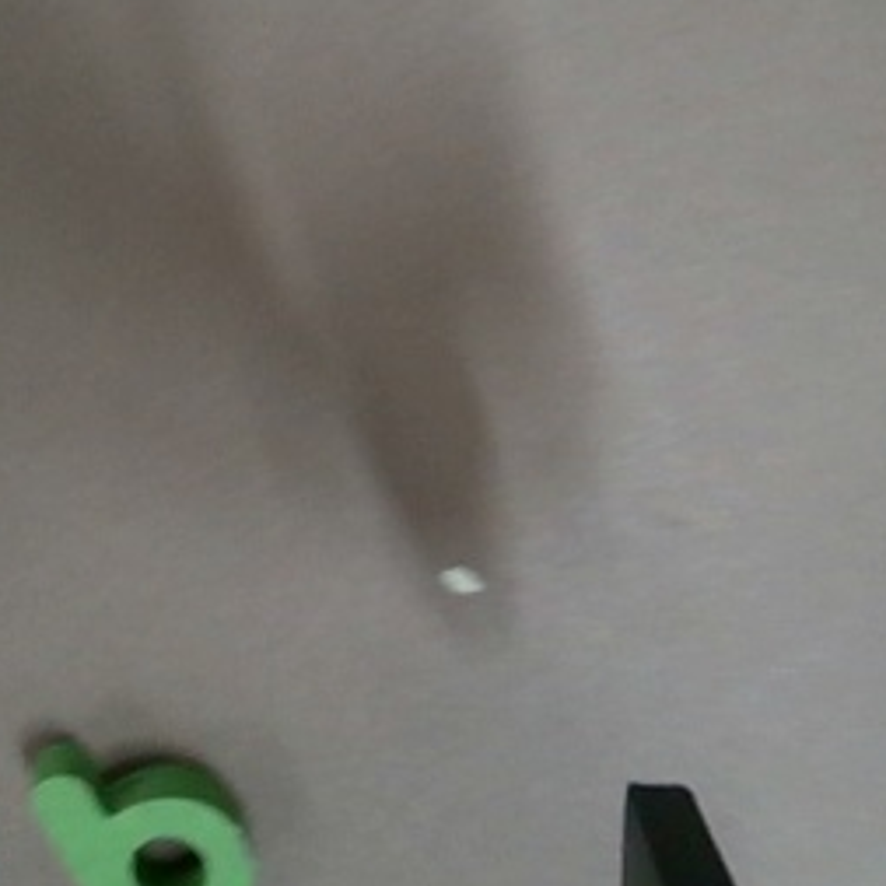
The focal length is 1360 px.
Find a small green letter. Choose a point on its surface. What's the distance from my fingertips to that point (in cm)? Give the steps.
Where the fingertips would meet: pixel (300, 885), depth ≈ 16.4 cm
Small green letter: pixel (152, 845), depth ≈ 19.3 cm
Ahead = object depth - fingertip depth = 19.3 - 16.4 = 2.9 cm
Right of the fingertips ≈ -2.3 cm
Down from the fingertips ≈ 0.5 cm
Total distance = √(ahead² + right² + down²) = √(2.9² + (-2.3)² + 0.5²) = 3.7 cm
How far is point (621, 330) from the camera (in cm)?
17.6
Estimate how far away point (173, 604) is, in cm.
18.2
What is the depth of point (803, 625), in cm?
19.3
